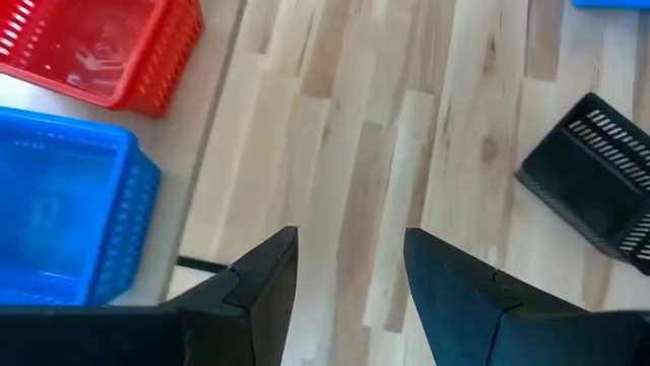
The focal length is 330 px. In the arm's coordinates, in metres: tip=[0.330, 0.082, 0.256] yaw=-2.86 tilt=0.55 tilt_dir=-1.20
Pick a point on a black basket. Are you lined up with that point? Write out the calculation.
Black basket: at (585, 169)
Where the gripper would land: (351, 250)
Error right in the image ≈ 0.274 m
Error up in the image ≈ 0.089 m
Image right, in the arm's axes = (cos(yaw), sin(yaw)) = (cos(-2.86), sin(-2.86)) = (-0.961, -0.278)
Image up, in the arm's axes = (-sin(yaw), cos(yaw)) = (0.278, -0.961)
Move = error right × image right + error up × image up = 0.274 × (-0.961, -0.278) + 0.089 × (0.278, -0.961) = (-0.239, -0.162) m
Goal = tip + move = (0.330, 0.082) + (-0.239, -0.162) = (0.091, -0.080) m
Distance to move = √((-0.239)² + (-0.162)²) = 0.289 m
Lined up (within 0.02 m)? 0.289 ≥ 0.02, so no
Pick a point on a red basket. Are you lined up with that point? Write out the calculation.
Red basket: at (103, 50)
Where the gripper would land: (351, 250)
Error right in the image ≈ -0.199 m
Error up in the image ≈ 0.158 m
Image right, in the arm's axes = (cos(yaw), sin(yaw)) = (cos(-2.86), sin(-2.86)) = (-0.961, -0.278)
Image up, in the arm's axes = (-sin(yaw), cos(yaw)) = (0.278, -0.961)
Move = error right × image right + error up × image up = -0.199 × (-0.961, -0.278) + 0.158 × (0.278, -0.961) = (0.235, -0.097) m
Goal = tip + move = (0.330, 0.082) + (0.235, -0.097) = (0.565, -0.015) m
Distance to move = √(0.235² + (-0.097)²) = 0.254 m
Lined up (within 0.02 m)? 0.254 ≥ 0.02, so no
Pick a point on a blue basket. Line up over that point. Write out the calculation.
Blue basket: at (79, 178)
Where the gripper would land: (351, 250)
Error right in the image ≈ -0.208 m
Error up in the image ≈ 0.053 m
Image right, in the arm's axes = (cos(yaw), sin(yaw)) = (cos(-2.86), sin(-2.86)) = (-0.961, -0.278)
Image up, in the arm's axes = (-sin(yaw), cos(yaw)) = (0.278, -0.961)
Move = error right × image right + error up × image up = -0.208 × (-0.961, -0.278) + 0.053 × (0.278, -0.961) = (0.215, 0.007) m
Goal = tip + move = (0.330, 0.082) + (0.215, 0.007) = (0.545, 0.089) m
Distance to move = √(0.215² + 0.007²) = 0.215 m
Already lined up (within 0.02 m)? 0.215 ≥ 0.02, so no
